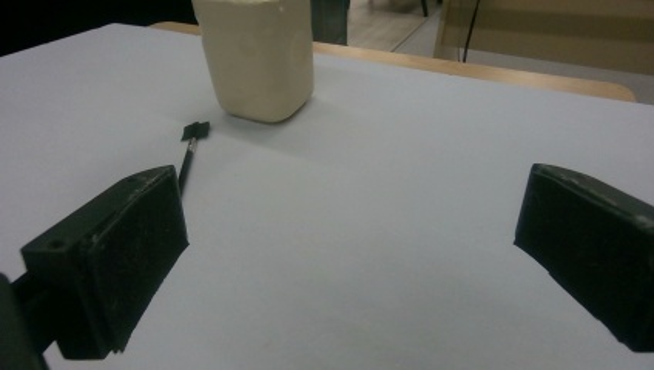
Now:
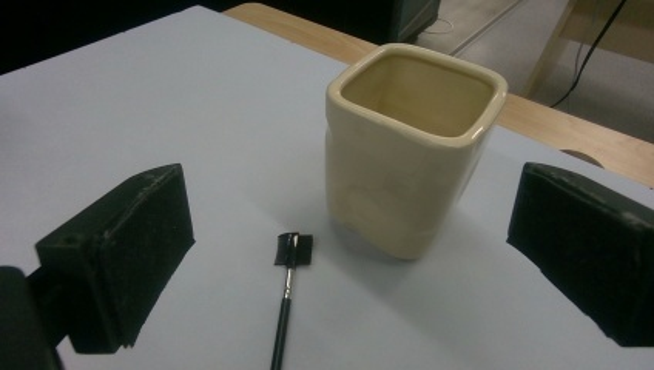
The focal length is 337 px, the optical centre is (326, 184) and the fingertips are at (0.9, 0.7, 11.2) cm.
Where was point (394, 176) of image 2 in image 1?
[242, 40]
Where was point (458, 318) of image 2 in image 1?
[316, 144]
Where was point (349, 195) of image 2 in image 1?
[226, 77]
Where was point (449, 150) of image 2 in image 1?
[263, 4]
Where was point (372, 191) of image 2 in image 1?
[235, 62]
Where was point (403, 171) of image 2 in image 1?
[245, 33]
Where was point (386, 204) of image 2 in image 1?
[246, 68]
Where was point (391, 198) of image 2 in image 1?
[247, 61]
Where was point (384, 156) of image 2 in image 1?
[232, 26]
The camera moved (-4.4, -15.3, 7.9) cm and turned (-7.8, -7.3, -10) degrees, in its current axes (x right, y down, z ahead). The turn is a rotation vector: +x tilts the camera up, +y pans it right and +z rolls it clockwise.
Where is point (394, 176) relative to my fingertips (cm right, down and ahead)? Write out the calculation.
Same point in image 1: (242, 40)
Lens distortion: small
Without the rotation = (242, 40) rotated by (7.8, 7.3, 10) degrees = (313, -24)
Parallax in y = -24 - 176 = -200 px
Pixels from centre = -24 - 184 = -208 px
Depth = (focal length · move down - pixels from centre · move ahead) / parallax = (337 · (-15.3) - (-208) · 7.9) / (-200) = (-5156.1 - (-1643.2)) / (-200) = -3512.9 / (-200) = 17.6 cm
Right of the camera = (x - centre x) · depth / focal length = (394 - 326) · 17.6 / 337 = 3.6 cm
Down from the camera = (y - centre y) · depth / focal length = (176 - 184) · 17.6 / 337 = -0.4 cm
From the fingertips = (right, down, depth) - fingertips = (3.6, -0.4, 17.6) - (0.9, 0.7, 11.2) = (2.7, -1.1, 6.4) cm
Is that point where the fingertips would close? no
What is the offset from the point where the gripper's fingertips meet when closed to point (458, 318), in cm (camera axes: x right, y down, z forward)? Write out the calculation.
Same point in image 1: (316, 144)
Lens distortion: small
Without the rotation = (316, 144) rotated by (7.8, 7.3, 10) degrees = (371, 99)
Parallax in y = 99 - 318 = -219 px
Pixels from centre = 99 - 184 = -85 px
Depth = (focal length · move down - pixels from centre · move ahead) / parallax = (337 · (-15.3) - (-85) · 7.9) / (-219) = (-5156.1 - (-671.5)) / (-219) = -4484.6 / (-219) = 20.5 cm
Right of the camera = (x - centre x) · depth / focal length = (458 - 326) · 20.5 / 337 = 8.0 cm
Down from the camera = (y - centre y) · depth / focal length = (318 - 184) · 20.5 / 337 = 8.2 cm
From the fingertips = (right, down, depth) - fingertips = (8.0, 8.2, 20.5) - (0.9, 0.7, 11.2) = (7.1, 7.5, 9.3) cm
Is that point where the fingertips would close? no
